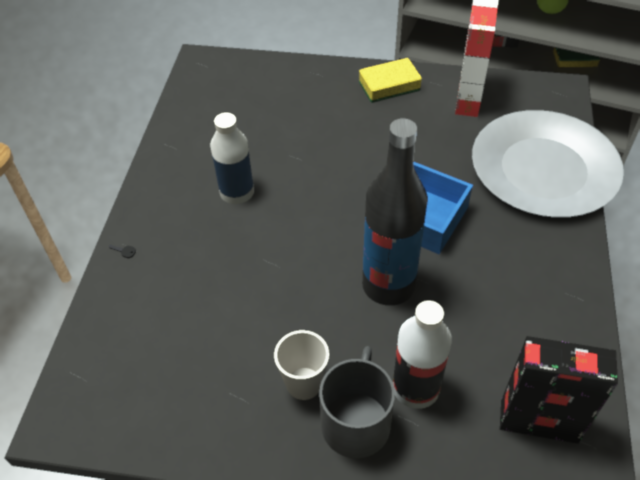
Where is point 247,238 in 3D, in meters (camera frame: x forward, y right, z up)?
(1.090, -0.109, 0.002)

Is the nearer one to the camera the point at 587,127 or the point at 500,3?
the point at 587,127

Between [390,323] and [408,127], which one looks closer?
[408,127]

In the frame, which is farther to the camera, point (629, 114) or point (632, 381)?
point (629, 114)

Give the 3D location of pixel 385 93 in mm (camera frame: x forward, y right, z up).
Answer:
(1264, 115, 256)

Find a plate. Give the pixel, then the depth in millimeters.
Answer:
[547,163], 1168 millimeters

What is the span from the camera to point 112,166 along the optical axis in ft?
7.01

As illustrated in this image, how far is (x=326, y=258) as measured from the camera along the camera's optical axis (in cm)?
106.4

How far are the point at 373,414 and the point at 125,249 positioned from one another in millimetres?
446

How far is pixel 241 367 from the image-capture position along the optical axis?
95.6 centimetres

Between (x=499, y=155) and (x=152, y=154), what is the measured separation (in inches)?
22.53

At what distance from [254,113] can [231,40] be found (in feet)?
4.38

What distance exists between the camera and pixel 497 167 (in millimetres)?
1160

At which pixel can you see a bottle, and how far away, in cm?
[394, 222], 86.8 cm

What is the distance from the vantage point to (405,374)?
86.0 cm

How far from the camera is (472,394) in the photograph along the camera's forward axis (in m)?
0.93

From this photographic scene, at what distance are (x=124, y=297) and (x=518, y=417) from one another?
0.56 metres

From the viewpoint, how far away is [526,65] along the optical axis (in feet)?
6.33

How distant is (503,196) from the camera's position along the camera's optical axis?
1.11 m
